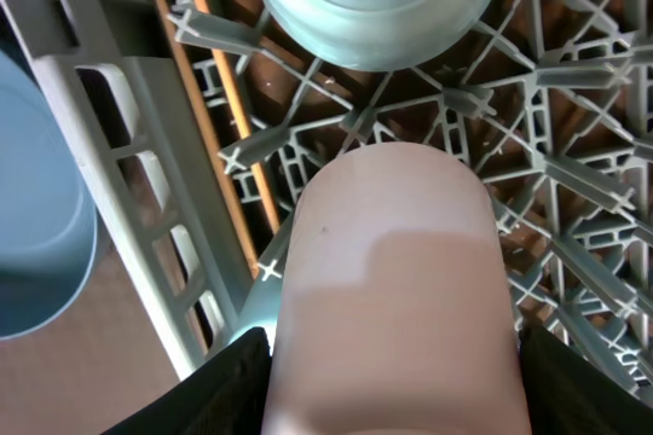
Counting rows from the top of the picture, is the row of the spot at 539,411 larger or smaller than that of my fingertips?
larger
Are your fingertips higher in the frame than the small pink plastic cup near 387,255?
no
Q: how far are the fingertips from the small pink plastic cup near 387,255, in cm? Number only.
2.9
